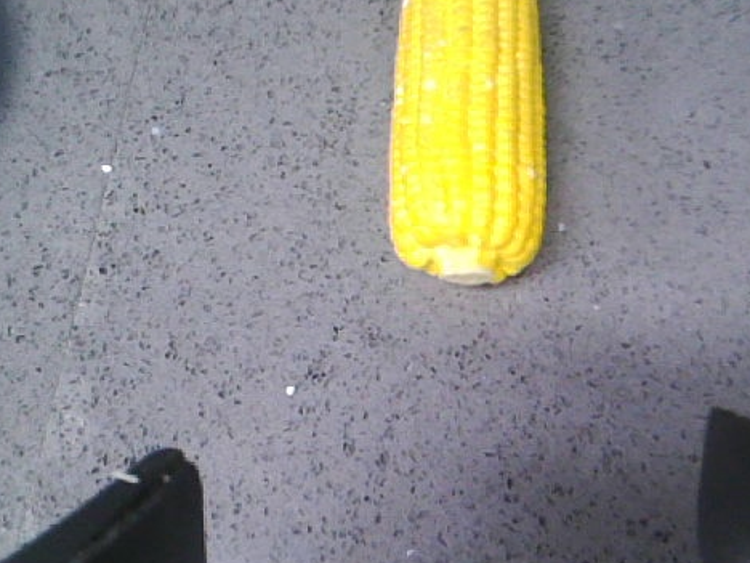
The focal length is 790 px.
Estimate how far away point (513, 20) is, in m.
0.26
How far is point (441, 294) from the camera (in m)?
0.27
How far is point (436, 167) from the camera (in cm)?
24.0
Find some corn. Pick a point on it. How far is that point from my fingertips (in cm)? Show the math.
Where the fingertips would meet: pixel (462, 501), depth ≈ 11.7 cm
Corn: pixel (467, 127), depth ≈ 24.3 cm
Forward = object depth - fingertip depth = 24.3 - 11.7 = 12.6 cm
Right of the fingertips ≈ 0.5 cm
Down from the fingertips ≈ -8.0 cm
Total distance = √(forward² + right² + down²) = √(12.6² + 0.5² + (-8.0)²) = 14.9 cm
